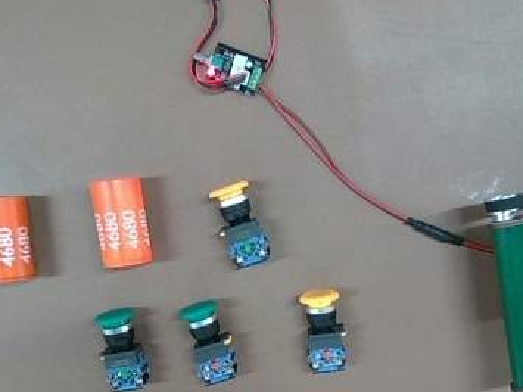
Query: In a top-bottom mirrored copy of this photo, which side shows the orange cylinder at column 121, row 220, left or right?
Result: left
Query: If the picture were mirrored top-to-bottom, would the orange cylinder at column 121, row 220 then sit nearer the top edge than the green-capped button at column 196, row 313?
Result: no
